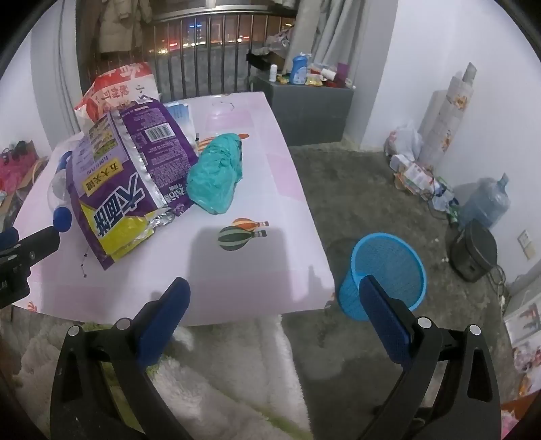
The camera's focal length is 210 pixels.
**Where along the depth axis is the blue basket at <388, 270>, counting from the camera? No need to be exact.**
approx. 60 centimeters

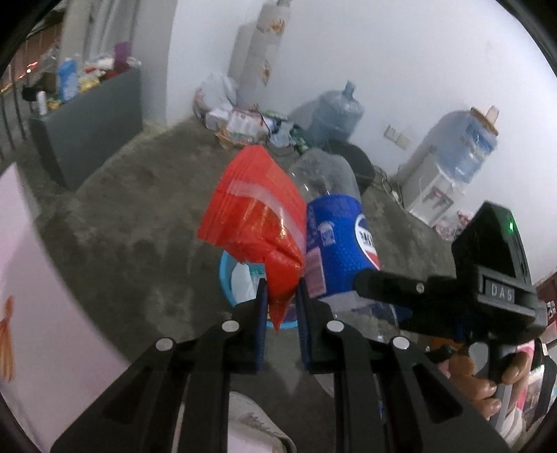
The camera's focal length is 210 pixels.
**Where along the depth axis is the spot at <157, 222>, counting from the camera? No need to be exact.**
approx. 67 centimeters

